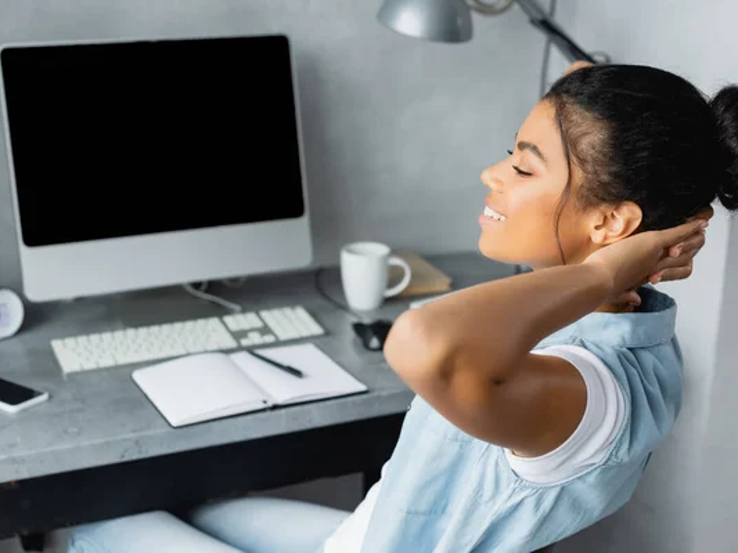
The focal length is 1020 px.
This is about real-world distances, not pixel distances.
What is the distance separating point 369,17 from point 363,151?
261 mm

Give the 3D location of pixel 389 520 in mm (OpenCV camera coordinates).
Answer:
(23, 267, 1112)

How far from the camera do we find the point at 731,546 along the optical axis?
70.4 inches

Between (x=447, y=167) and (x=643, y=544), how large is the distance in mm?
833

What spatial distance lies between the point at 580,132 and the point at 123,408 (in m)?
0.77

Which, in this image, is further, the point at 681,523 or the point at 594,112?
the point at 681,523

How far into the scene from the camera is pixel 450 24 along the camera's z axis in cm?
161

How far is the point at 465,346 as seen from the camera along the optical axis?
2.71 feet

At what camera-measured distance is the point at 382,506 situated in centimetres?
113

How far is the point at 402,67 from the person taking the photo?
2005 mm

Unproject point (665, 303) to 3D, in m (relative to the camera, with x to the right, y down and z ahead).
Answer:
(0.34, 0.03, 1.15)

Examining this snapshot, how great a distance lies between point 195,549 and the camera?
1.38m

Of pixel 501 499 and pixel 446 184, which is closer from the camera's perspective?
pixel 501 499

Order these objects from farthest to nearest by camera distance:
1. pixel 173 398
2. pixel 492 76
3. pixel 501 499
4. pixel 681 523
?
pixel 492 76 > pixel 681 523 > pixel 173 398 > pixel 501 499

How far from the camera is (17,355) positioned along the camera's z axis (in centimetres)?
161

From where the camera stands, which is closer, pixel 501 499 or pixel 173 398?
pixel 501 499

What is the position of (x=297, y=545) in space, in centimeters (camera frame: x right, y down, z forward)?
(-10, 37, 142)

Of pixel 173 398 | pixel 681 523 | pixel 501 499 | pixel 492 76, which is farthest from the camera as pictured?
pixel 492 76

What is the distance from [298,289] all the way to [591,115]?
0.98 metres

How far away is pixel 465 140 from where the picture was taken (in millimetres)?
2104

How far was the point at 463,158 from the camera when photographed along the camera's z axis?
83.3 inches

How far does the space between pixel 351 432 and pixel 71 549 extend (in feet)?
1.46

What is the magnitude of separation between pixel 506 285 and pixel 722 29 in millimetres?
872
